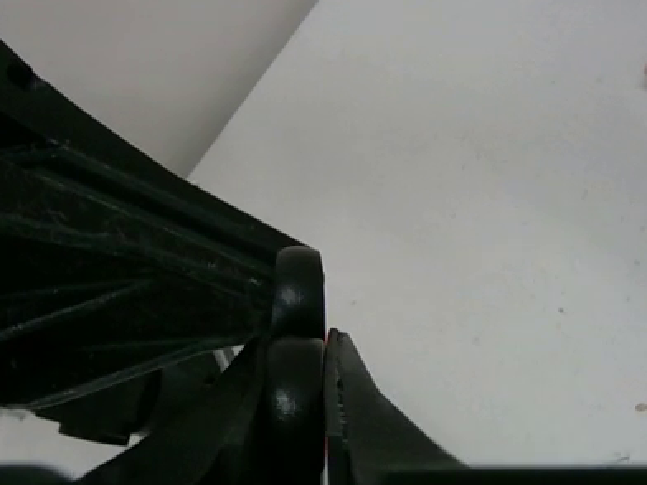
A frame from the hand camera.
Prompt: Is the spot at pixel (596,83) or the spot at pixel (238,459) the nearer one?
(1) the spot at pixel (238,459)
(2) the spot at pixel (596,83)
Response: 1

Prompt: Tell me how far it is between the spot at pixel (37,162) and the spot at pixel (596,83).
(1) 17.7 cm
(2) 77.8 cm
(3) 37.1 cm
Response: 3

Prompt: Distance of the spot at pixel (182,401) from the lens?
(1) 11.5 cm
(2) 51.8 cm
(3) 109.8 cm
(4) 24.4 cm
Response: 2

